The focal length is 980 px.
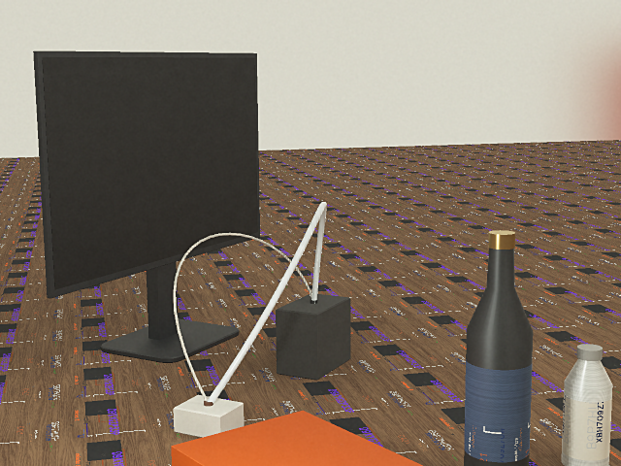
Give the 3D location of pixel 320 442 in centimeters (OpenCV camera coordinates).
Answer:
(1.2, 24.3, 113.3)

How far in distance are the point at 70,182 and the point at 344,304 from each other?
48.2cm

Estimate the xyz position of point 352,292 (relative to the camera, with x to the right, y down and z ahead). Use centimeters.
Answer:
(9.2, 13.0, 213.1)

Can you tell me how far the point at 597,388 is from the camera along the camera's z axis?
1.170 meters

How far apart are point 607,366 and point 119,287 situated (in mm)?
1099

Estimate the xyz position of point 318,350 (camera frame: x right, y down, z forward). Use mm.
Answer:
(13, 185, 1535)

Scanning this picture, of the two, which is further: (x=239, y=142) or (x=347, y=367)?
(x=239, y=142)

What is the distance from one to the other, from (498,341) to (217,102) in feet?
2.954

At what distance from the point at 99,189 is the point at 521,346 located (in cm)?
75.8

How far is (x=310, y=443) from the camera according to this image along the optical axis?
113.0 cm

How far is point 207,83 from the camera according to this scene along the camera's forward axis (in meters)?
1.789

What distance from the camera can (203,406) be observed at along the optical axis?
4.340 feet

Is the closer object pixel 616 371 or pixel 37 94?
pixel 37 94

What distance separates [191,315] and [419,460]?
32.54 inches

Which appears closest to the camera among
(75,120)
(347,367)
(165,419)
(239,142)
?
(165,419)

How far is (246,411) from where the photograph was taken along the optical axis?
1.407m

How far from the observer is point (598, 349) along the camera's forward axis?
118.2cm

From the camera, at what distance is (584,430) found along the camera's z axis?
3.869 ft

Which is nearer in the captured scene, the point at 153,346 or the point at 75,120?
the point at 75,120

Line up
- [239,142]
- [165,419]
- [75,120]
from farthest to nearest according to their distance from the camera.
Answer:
[239,142], [75,120], [165,419]

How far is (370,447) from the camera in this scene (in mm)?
1117

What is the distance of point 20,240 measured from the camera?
2813 mm

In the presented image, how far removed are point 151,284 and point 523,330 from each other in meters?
0.815
